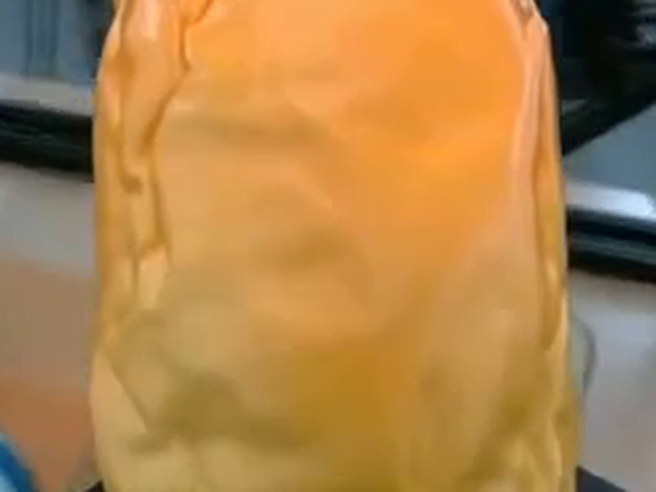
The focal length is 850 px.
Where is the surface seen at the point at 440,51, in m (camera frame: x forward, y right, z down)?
(0.079, 0.010, -0.017)

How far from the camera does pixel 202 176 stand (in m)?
0.077

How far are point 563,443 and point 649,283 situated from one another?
607mm

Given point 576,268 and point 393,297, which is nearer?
point 393,297

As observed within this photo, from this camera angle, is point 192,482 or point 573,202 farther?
point 573,202

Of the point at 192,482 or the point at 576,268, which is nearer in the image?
the point at 192,482

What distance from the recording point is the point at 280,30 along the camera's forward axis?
7.7 cm

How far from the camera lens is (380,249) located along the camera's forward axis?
7.5cm

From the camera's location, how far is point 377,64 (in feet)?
0.254

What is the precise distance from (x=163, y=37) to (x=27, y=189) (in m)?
0.549

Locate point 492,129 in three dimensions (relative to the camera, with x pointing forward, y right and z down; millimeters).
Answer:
(80, 15, -10)

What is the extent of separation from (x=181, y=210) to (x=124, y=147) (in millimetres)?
10

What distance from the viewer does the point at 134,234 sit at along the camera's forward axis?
0.262 feet

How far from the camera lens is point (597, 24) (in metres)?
0.239

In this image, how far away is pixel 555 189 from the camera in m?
0.085

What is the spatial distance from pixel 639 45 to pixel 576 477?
19.0 cm

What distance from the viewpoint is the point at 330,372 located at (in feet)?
0.242

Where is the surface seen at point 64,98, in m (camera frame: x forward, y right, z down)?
(0.716, -0.225, -0.125)

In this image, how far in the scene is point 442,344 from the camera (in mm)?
77

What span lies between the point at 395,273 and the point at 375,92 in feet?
0.052

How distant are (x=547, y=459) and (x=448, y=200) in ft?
0.088
